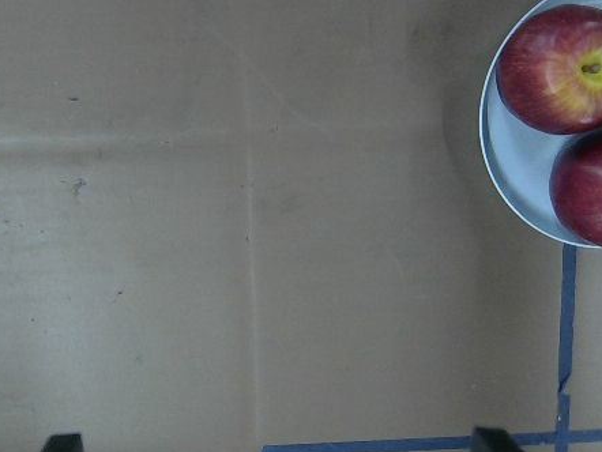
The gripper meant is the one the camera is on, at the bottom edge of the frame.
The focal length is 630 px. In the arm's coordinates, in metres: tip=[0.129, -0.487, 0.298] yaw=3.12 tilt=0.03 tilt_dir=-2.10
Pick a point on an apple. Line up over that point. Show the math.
Apple: at (569, 64)
Going straight down, the gripper lands at: (240, 268)
Offset right in the image ≈ 0.192 m
Offset up in the image ≈ 0.127 m
Image right, in the arm's axes = (cos(yaw), sin(yaw)) = (cos(3.12), sin(3.12)) = (-1.000, 0.022)
Image up, in the arm's axes = (-sin(yaw), cos(yaw)) = (-0.022, -1.000)
Move = offset right × image right + offset up × image up = 0.192 × (-1.000, 0.022) + 0.127 × (-0.022, -1.000) = (-0.195, -0.123) m
Target = tip + move = (0.129, -0.487) + (-0.195, -0.123) = (-0.066, -0.610) m
Distance to move = √((-0.195)² + (-0.123)²) = 0.231 m
Lined up before moving (within 0.02 m)? 0.231 ≥ 0.02, so no
